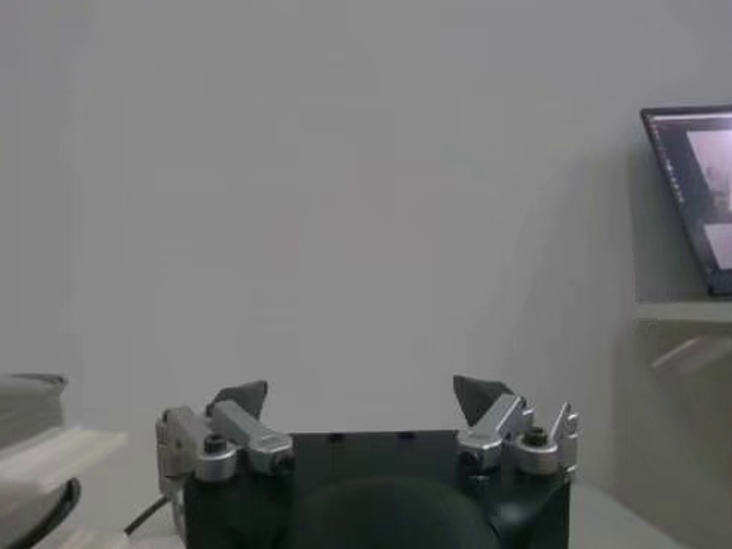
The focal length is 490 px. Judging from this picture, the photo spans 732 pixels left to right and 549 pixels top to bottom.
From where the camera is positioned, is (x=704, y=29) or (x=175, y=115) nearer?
(x=175, y=115)

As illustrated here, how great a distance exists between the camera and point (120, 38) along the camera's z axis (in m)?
0.578

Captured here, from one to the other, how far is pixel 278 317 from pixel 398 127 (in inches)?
10.98

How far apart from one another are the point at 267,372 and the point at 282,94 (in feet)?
1.108

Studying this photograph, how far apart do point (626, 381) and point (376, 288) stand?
35.6 centimetres

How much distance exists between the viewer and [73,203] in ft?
1.852

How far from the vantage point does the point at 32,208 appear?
0.559 meters

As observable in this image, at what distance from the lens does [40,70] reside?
0.565m

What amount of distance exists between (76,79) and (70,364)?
0.336m

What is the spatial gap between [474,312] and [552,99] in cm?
30.0

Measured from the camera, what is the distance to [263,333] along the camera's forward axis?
0.587 meters

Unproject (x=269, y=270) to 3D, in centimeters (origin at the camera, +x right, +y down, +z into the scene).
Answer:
(-11.8, -0.4, 59.0)

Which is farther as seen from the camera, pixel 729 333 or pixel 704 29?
pixel 704 29

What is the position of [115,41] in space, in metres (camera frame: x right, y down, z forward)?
(-0.300, -0.279, 0.577)

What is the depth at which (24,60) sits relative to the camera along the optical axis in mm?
563

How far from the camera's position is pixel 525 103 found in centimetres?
64.9

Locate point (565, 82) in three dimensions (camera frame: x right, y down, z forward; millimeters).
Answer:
(264, -253, 659)

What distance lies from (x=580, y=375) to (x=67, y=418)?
634 mm

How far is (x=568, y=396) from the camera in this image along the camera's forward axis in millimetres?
639

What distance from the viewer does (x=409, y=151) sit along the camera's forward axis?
621 millimetres

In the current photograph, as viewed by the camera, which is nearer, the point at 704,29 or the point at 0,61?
the point at 0,61
